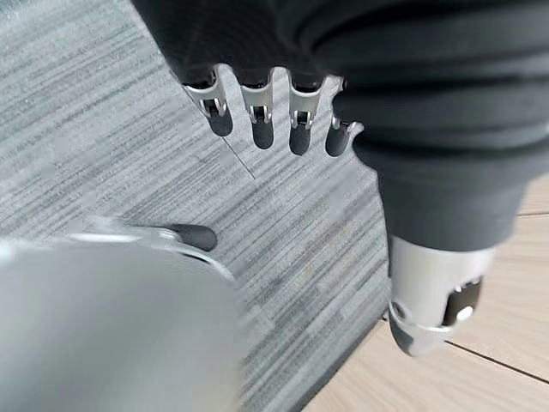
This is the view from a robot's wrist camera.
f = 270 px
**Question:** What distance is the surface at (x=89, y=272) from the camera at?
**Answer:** 18.3 centimetres

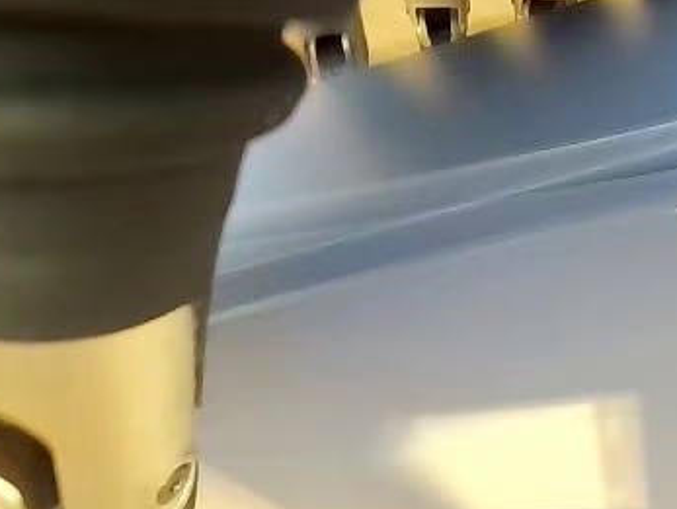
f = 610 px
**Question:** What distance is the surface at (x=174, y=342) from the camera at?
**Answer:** 7.4 centimetres

